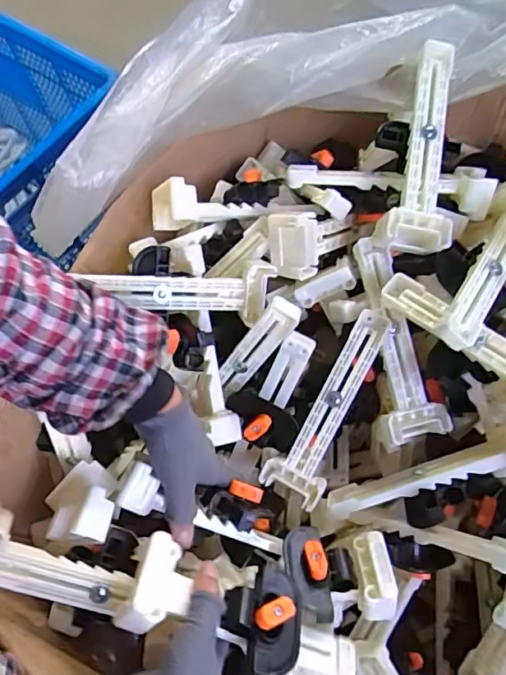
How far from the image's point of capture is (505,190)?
0.56m

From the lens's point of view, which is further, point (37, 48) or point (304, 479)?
point (37, 48)

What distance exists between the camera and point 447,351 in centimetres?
50.3

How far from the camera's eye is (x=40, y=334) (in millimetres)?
345

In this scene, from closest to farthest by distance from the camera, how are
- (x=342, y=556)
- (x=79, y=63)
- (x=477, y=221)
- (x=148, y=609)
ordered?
1. (x=148, y=609)
2. (x=342, y=556)
3. (x=477, y=221)
4. (x=79, y=63)

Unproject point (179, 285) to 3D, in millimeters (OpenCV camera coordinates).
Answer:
(-70, -49, 508)

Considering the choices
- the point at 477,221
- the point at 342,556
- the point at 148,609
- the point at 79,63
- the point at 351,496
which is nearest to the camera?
the point at 148,609

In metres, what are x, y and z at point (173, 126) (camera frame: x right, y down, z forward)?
(-0.080, -0.212, 0.548)

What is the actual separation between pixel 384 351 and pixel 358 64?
297mm

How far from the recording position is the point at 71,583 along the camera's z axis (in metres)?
0.39

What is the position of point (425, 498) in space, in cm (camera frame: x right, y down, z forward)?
(15.9, 14.9, 50.3)

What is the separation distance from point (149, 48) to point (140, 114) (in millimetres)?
99

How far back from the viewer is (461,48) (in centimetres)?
57.4

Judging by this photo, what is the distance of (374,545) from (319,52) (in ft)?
1.57

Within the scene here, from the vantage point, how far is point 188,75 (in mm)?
580

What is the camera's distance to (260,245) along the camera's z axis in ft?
1.82

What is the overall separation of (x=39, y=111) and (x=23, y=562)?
3.994 ft

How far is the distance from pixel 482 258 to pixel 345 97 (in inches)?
8.52

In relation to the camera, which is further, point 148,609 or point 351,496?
point 351,496

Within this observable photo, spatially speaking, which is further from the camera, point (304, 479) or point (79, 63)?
point (79, 63)

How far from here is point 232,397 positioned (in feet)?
1.80

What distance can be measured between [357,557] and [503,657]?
16.1 cm

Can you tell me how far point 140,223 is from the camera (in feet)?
1.88
